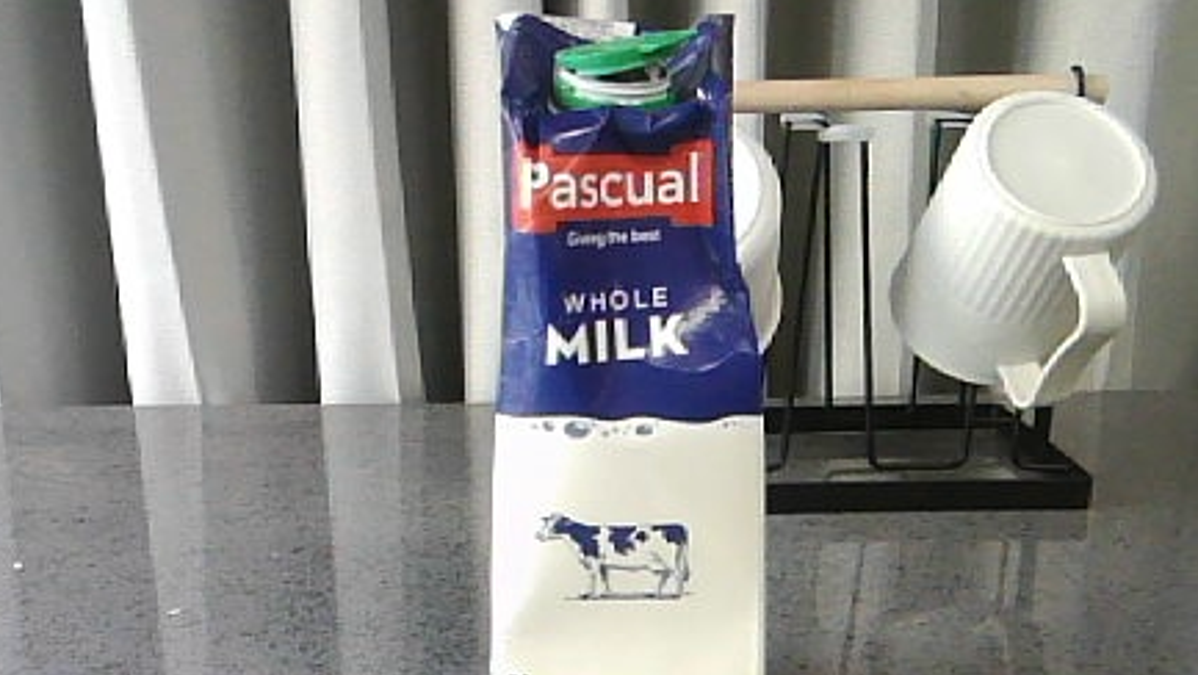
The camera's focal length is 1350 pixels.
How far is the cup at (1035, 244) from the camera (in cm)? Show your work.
Actual size ≈ 11.6 cm
Edge pixels: (968, 379), (1103, 109)
Size in the image = √((1103 - 968)² + (379 - 109)²) = 302 px
Distance from the camera = focal length · actual size / size in the image = 1350 · 11.6 / 302 = 51.9 cm
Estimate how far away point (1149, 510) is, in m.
0.580
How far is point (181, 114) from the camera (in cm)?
71.6
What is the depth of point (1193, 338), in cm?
79.3
